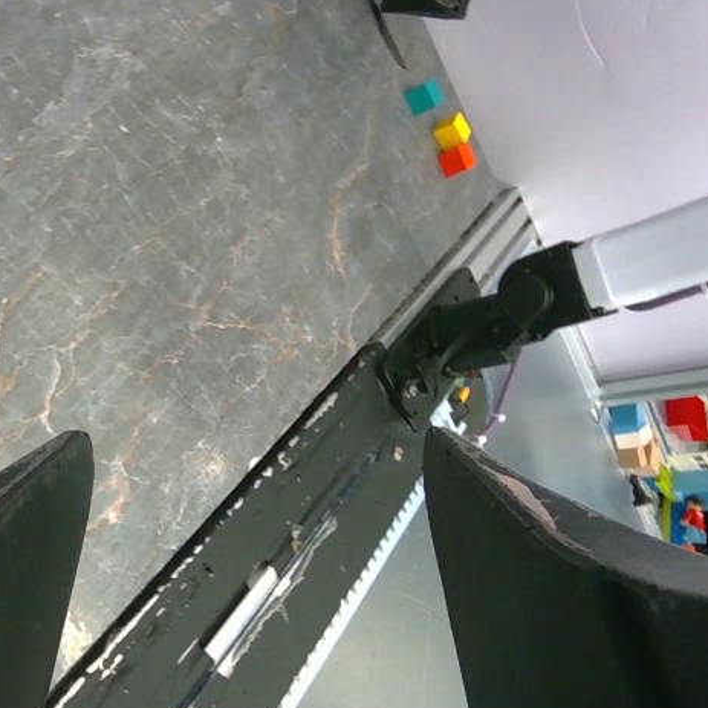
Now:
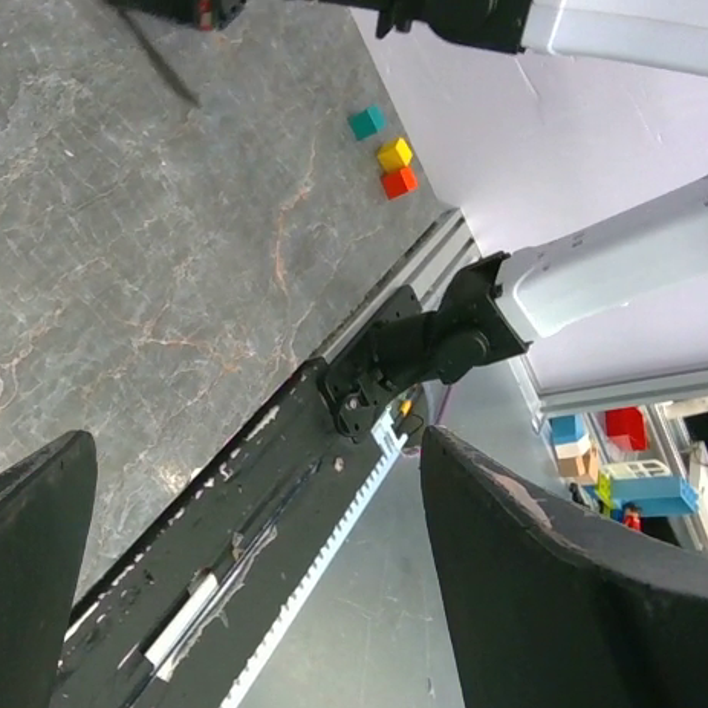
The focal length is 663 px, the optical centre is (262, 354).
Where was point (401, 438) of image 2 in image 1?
[459, 426]
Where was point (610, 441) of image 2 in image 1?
[671, 431]
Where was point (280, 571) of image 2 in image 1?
[340, 564]
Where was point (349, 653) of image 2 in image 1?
[409, 649]
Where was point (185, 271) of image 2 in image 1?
[242, 252]
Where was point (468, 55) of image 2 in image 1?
[530, 22]
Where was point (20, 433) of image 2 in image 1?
[78, 420]
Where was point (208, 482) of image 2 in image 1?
[267, 471]
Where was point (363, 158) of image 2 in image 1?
[419, 134]
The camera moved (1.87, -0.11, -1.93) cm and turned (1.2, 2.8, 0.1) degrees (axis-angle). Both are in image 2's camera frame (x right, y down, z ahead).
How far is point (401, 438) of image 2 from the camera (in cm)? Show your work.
Same point in image 1: (459, 426)
Lens distortion: small
With the camera's turn undone = (459, 426) rotated by (-1.2, -2.8, -0.1) degrees = (425, 439)
Shift in x = 425 - 401 = 24 px
Pixels from centre = 425 - 262 = 163 px
Depth = (focal length * move right - pixels from centre * move ahead) / shift = (663 * 1.87 - 163 * (-1.93)) / 24 = (1239.81 - (-314.59)) / 24 = 1554.4 / 24 = 64.8 cm
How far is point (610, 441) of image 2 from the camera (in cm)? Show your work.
Same point in image 1: (671, 431)
Lens distortion: small
With the camera's turn undone = (671, 431) rotated by (-1.2, -2.8, -0.1) degrees = (629, 442)
Shift in x = 629 - 610 = 19 px
Pixels from centre = 629 - 262 = 367 px
Depth = (focal length * move right - pixels from centre * move ahead) / shift = (663 * 1.87 - 367 * (-1.93)) / 19 = (1239.81 - (-708.31)) / 19 = 1948.12 / 19 = 102.5 cm
